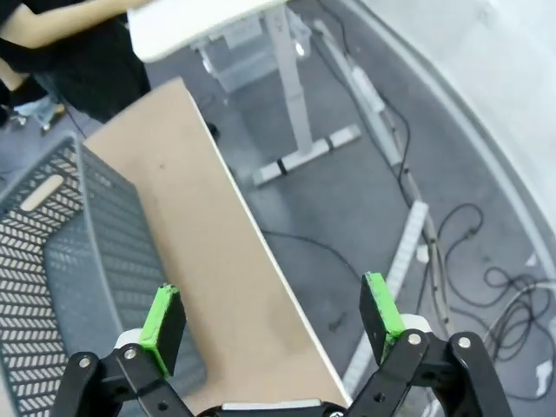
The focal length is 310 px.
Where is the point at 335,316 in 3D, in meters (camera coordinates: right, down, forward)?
(0.218, 0.374, 1.142)

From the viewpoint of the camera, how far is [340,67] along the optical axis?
4.669 feet

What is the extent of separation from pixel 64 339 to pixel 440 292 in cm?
119.2

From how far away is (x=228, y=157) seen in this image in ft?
4.602

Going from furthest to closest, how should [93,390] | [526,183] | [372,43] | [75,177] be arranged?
[372,43] → [526,183] → [75,177] → [93,390]

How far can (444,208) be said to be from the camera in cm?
116.4

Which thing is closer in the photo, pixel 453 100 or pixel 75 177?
pixel 75 177

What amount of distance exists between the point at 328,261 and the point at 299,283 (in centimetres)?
14.2

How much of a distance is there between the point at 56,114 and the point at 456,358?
8.050ft

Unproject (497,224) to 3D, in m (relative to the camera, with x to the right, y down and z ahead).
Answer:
(0.918, 0.029, 1.098)

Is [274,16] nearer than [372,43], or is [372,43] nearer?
[274,16]

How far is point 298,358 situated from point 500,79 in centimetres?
122.3

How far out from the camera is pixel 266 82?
1479 mm

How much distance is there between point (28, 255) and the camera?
35.8cm

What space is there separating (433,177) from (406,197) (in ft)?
0.523

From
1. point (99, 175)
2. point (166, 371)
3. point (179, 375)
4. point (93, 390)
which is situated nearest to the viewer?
point (93, 390)

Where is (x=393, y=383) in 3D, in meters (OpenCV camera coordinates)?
(0.031, 0.044, 0.072)

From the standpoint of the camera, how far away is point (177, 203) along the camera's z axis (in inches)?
14.33

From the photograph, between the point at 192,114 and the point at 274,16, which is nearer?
the point at 192,114

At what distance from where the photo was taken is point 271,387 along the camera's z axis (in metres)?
0.287

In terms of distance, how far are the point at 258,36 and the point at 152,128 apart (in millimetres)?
1487

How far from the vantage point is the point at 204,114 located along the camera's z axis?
1497mm

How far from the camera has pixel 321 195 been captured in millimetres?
1276
